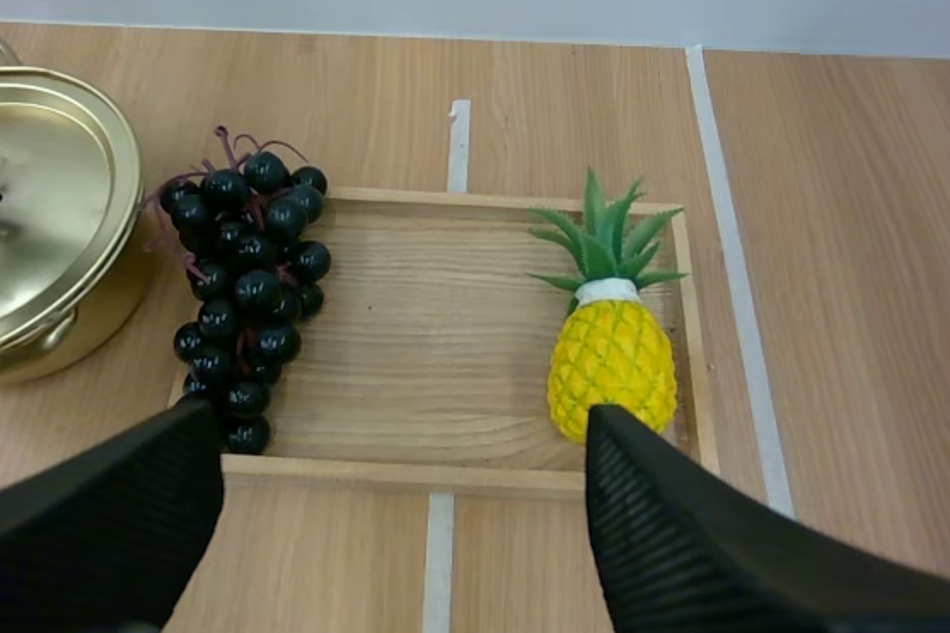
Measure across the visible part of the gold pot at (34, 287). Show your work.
Physical size ≈ 16.2 cm
Edge pixels: (38, 69), (38, 376)
Size in pixels = 376 - 69 = 307 px
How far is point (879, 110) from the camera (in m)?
0.451
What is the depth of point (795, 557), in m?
0.064
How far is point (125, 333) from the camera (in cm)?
35.9
